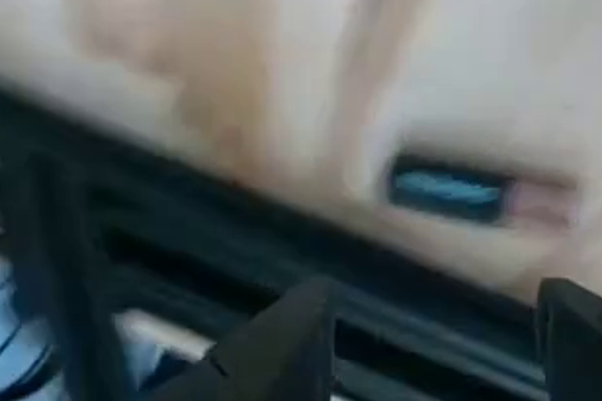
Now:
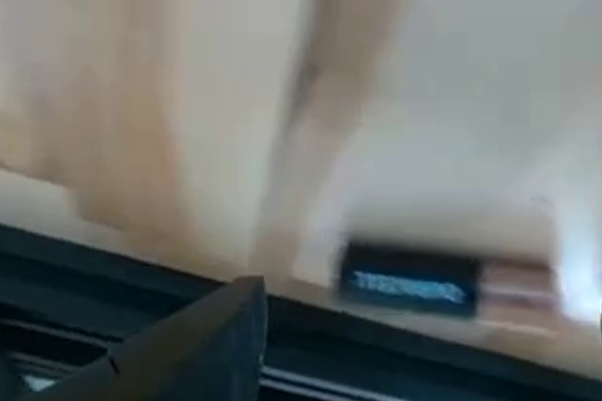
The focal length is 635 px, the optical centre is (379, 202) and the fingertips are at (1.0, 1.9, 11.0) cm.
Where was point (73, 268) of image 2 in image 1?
[165, 173]
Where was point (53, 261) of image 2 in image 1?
[151, 165]
